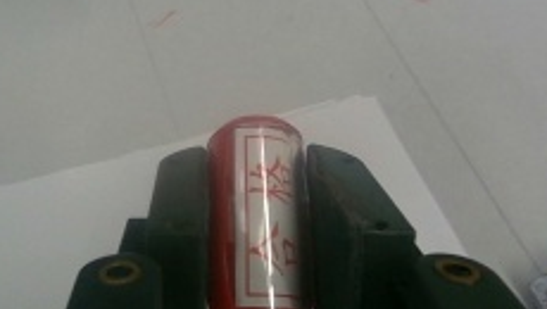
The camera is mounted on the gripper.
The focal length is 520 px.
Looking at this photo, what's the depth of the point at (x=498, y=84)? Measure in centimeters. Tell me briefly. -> Around 20.6 cm.
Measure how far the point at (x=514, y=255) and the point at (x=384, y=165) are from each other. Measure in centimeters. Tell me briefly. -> Estimated: 4.9 cm.
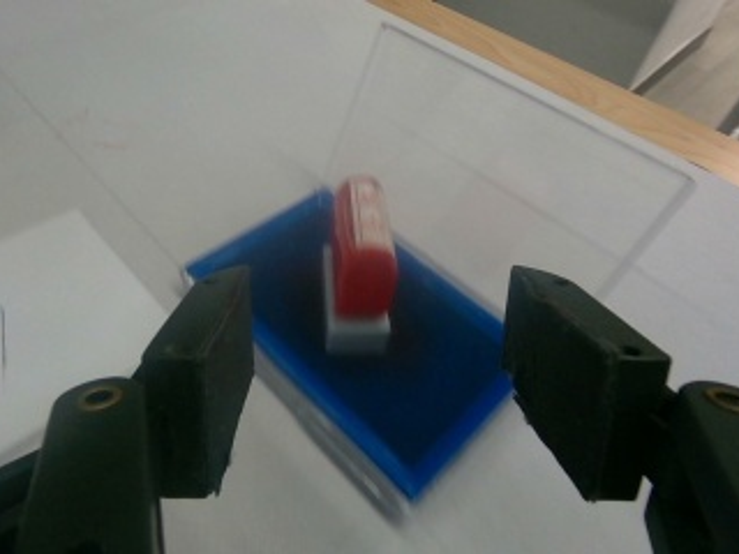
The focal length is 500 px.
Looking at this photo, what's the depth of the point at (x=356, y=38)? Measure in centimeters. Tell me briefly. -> Around 40.7 cm.
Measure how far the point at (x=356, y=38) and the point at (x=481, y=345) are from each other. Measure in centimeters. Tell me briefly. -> Estimated: 30.4 cm.
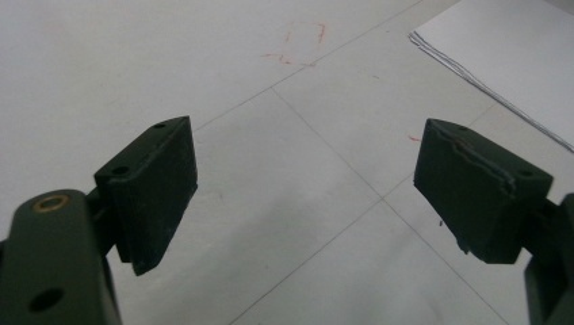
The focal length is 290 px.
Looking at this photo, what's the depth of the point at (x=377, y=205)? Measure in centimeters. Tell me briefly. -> Around 14.1 cm.
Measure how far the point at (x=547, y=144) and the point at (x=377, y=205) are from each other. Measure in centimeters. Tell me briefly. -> Estimated: 10.2 cm.
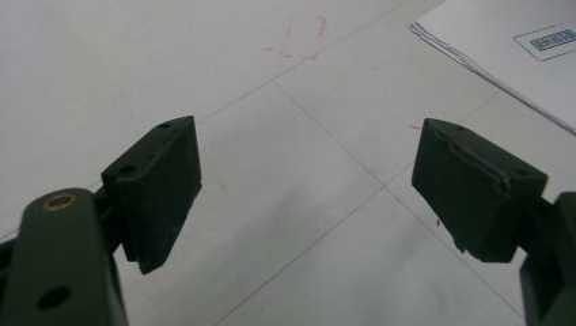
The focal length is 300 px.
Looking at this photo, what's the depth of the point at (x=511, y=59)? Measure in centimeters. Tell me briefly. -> Around 17.8 cm.
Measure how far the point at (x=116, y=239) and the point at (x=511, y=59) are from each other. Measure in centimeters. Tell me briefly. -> Estimated: 22.4 cm.
